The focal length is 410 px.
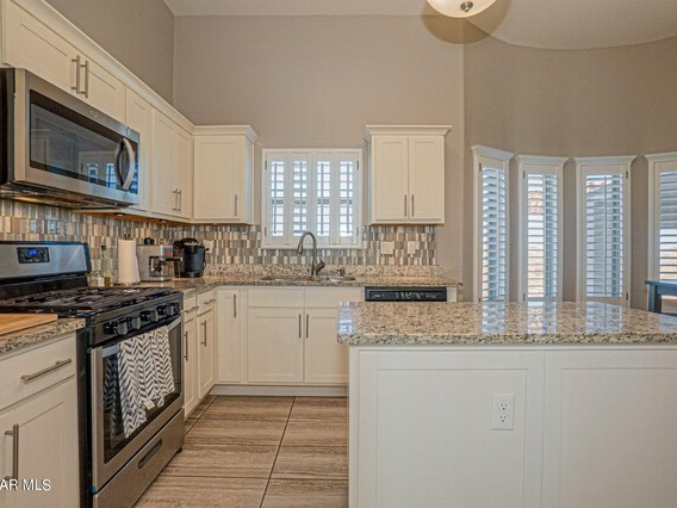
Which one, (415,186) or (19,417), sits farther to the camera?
(415,186)

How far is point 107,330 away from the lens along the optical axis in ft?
5.56

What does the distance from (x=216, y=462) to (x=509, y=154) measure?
3.96m

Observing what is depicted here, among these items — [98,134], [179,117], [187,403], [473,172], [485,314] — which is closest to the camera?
[485,314]

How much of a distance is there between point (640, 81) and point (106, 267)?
561 centimetres

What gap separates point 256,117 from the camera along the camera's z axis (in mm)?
4001

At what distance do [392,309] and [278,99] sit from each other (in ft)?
9.34

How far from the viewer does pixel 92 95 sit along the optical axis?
87.4 inches

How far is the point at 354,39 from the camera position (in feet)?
12.9

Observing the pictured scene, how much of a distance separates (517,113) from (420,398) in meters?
4.06

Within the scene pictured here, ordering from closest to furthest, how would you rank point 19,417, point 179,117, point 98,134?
point 19,417 → point 98,134 → point 179,117

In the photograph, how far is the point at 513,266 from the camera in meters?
4.47

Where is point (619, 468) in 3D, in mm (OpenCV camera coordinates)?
(952, 725, 1377)

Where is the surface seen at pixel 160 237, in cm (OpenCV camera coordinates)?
(-163, -15, 384)

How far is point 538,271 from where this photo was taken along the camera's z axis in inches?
177

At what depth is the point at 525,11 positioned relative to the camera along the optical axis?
3812mm

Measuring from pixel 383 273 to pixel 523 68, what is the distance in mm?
2811

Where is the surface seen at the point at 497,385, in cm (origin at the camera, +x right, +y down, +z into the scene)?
(54, 45, 139)

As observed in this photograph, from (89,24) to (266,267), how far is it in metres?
2.26

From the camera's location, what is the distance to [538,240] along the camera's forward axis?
451 cm

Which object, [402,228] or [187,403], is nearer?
[187,403]

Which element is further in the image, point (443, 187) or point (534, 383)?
point (443, 187)

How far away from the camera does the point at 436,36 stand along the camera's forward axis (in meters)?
3.90
